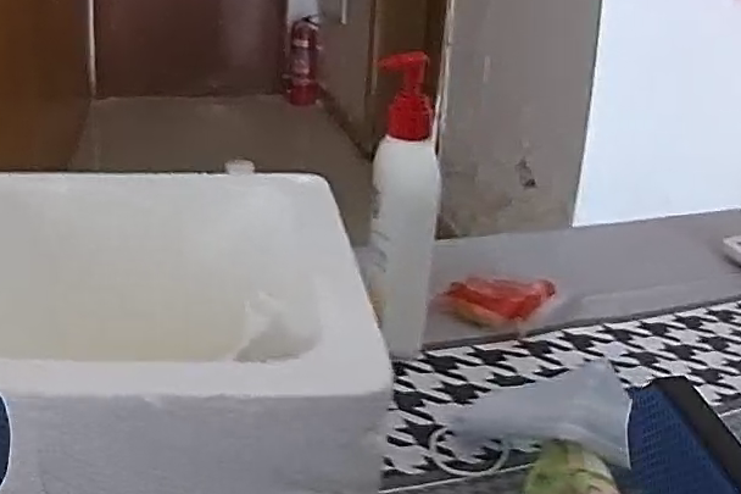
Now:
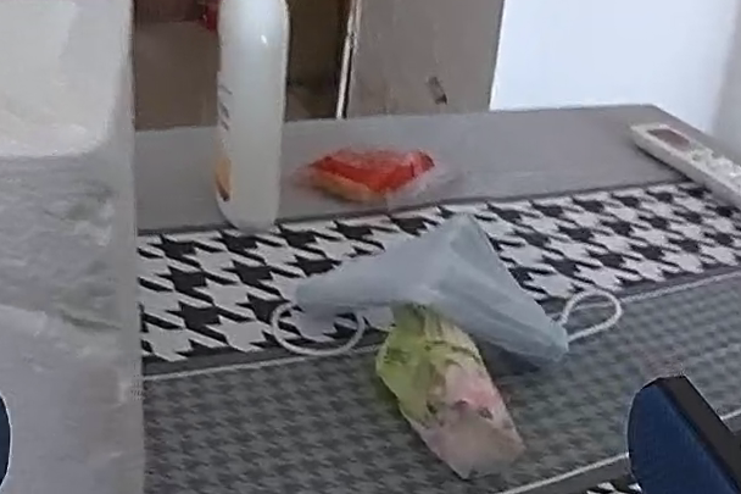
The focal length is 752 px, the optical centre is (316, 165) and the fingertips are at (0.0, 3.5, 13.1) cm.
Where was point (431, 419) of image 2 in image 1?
out of view
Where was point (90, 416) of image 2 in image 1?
out of view
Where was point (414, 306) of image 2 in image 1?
[561, 440]
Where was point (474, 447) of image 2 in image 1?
out of view
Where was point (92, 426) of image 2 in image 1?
out of view
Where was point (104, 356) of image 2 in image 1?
out of view
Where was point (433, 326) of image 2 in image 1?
[575, 455]
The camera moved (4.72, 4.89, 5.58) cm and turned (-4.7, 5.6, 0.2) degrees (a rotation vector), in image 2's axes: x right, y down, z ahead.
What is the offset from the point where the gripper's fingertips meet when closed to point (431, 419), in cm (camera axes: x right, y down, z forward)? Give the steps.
In image 1: out of view, so can't triangulate
Estimated depth ≈ 28.6 cm
Right of the camera ≈ 4.6 cm
Down from the camera ≈ 10.1 cm
From the fingertips = (right, down, depth) − fingertips = (4.6, 10.1, 28.6) − (0.0, 3.5, 13.1) = (4.6, 6.6, 15.5) cm
Between the fingers? no
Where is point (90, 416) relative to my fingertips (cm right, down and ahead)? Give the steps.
In image 1: out of view, so can't triangulate
Estimated depth ≈ 18.2 cm
Right of the camera ≈ -5.9 cm
Down from the camera ≈ 6.5 cm
From the fingertips = (right, down, depth) − fingertips = (-5.9, 6.5, 18.2) − (0.0, 3.5, 13.1) = (-5.9, 3.0, 5.1) cm
Between the fingers? no
